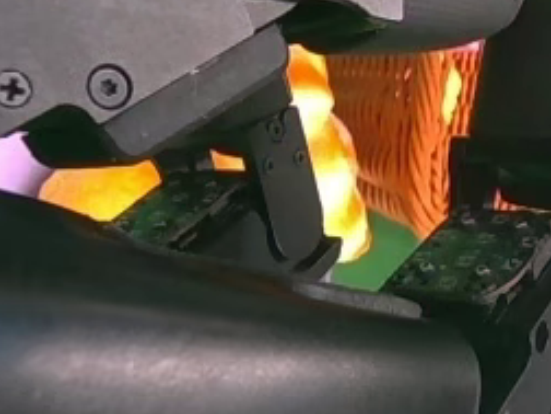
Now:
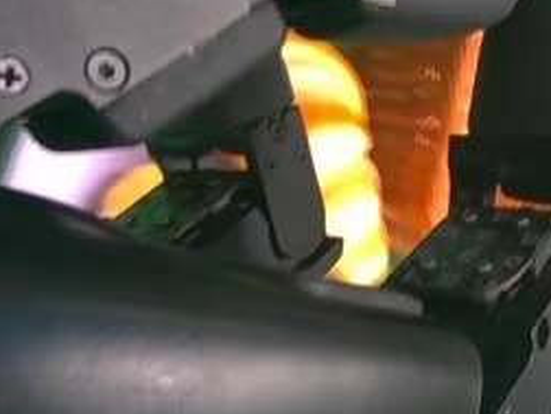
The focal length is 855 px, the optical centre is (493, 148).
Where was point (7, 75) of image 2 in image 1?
on the gripper
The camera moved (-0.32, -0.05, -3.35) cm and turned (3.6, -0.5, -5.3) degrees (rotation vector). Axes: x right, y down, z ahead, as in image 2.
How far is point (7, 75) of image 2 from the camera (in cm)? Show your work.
Match in image 1: it moves with the camera, so can't triangulate
Depth by eye ≈ 8.4 cm
